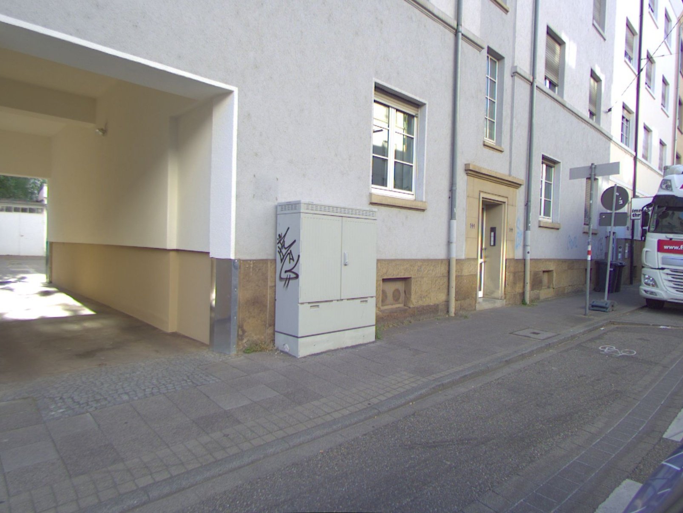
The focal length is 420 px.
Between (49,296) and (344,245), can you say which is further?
(49,296)

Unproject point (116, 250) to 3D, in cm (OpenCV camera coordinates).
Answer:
(-435, -11, 814)

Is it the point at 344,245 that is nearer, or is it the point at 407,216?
the point at 344,245

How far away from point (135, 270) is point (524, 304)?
27.9 ft

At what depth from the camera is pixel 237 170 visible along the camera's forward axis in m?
5.09

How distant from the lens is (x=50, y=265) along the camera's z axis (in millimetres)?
12401

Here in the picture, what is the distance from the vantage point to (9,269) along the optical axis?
15545 millimetres

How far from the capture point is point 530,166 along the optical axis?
10.8 meters

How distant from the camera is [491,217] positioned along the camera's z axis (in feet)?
33.8

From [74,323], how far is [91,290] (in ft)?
10.7

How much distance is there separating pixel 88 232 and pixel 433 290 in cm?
755

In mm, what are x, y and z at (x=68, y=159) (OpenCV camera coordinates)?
(-6950, -2367, 10666)

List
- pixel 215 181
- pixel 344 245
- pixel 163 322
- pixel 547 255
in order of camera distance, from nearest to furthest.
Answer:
pixel 215 181 < pixel 344 245 < pixel 163 322 < pixel 547 255

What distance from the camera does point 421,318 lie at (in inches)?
304

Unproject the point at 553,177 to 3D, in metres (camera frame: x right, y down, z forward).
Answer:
(6.24, -2.23, 12.50)

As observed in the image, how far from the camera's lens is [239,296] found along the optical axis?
16.7ft

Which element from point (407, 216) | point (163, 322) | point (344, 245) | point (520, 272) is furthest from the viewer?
point (520, 272)

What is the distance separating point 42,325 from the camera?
6.39 meters

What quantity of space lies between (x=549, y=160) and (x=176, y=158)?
10447mm

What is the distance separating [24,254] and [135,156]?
2252 centimetres

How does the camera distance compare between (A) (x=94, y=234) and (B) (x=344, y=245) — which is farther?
(A) (x=94, y=234)

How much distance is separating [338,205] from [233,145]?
4.90 feet

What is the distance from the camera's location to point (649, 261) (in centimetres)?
1100
